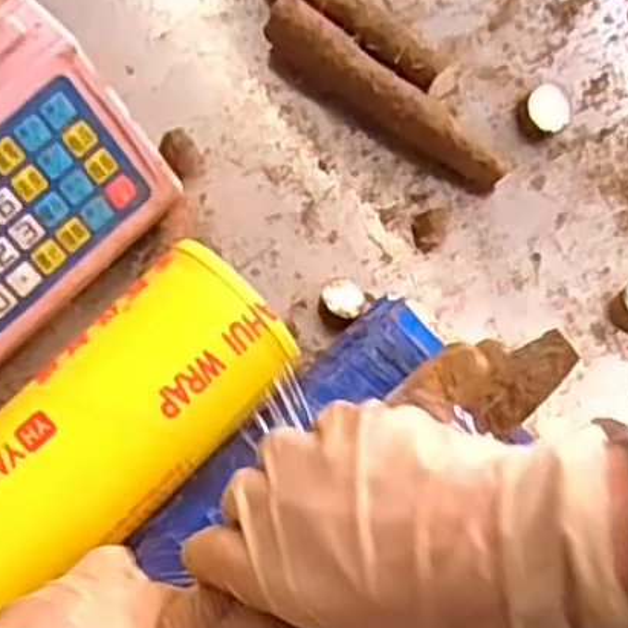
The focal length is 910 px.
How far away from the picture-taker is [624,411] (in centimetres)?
48.9

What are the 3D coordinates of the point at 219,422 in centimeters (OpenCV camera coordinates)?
(-4.4, 5.1, 42.3)

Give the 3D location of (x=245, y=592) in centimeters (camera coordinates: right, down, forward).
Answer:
(-2.4, 9.9, 31.5)

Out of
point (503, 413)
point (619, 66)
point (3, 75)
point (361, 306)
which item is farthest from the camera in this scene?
point (619, 66)

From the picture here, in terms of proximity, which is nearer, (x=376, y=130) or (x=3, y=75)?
(x=3, y=75)

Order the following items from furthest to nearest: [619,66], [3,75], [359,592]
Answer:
[619,66]
[3,75]
[359,592]

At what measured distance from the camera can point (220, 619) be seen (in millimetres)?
331

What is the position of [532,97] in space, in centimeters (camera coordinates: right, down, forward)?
(12.5, -12.3, 53.6)

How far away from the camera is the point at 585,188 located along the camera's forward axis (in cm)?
53.7

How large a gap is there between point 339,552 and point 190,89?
1.122ft

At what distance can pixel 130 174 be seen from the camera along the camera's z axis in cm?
48.6

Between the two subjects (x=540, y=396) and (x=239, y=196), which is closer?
(x=540, y=396)

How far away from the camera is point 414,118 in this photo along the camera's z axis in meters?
0.52

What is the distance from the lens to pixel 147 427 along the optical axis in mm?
410

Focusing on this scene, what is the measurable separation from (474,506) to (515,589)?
29 mm

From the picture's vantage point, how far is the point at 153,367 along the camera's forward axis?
41.1 cm

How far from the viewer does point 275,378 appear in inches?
17.16

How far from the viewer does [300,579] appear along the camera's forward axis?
299mm

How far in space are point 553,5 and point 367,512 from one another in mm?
398

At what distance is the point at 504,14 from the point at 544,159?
9.8 cm

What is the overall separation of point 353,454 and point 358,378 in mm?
136

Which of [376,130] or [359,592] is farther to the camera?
[376,130]

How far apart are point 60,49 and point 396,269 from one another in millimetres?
208
